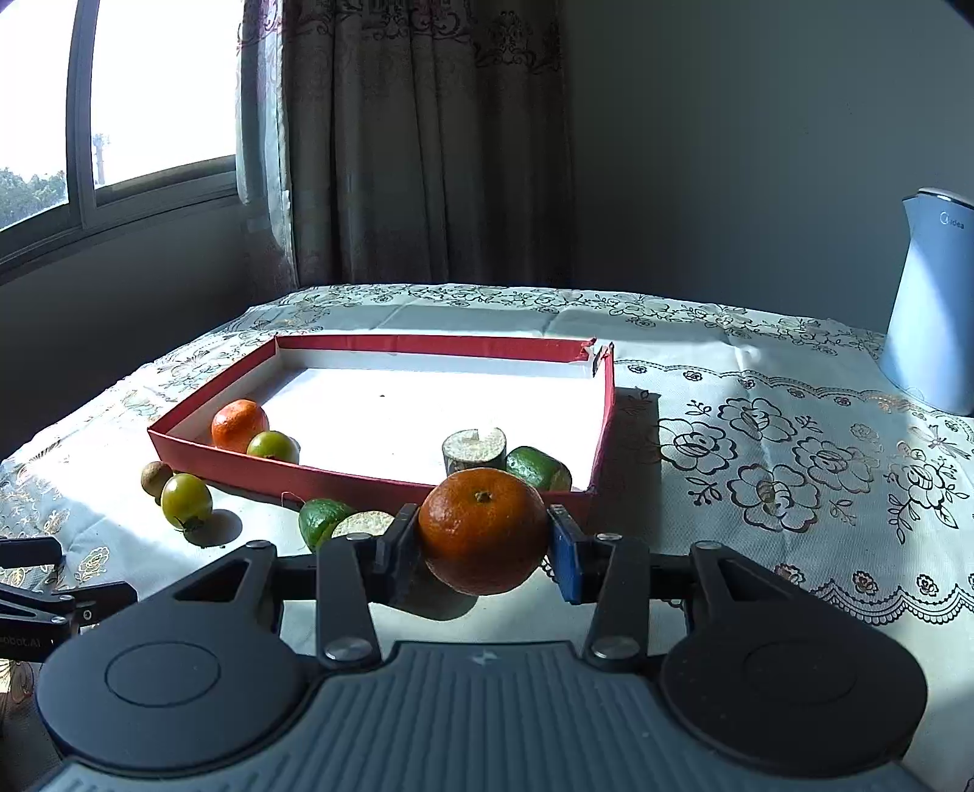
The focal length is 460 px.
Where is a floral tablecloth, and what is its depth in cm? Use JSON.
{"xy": [761, 487], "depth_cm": 24.0}
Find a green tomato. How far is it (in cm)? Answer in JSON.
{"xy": [273, 446], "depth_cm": 25.7}
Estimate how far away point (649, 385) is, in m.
0.368
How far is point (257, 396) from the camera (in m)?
0.381
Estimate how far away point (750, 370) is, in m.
0.383
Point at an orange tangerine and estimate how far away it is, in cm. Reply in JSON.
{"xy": [483, 539], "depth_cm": 11.3}
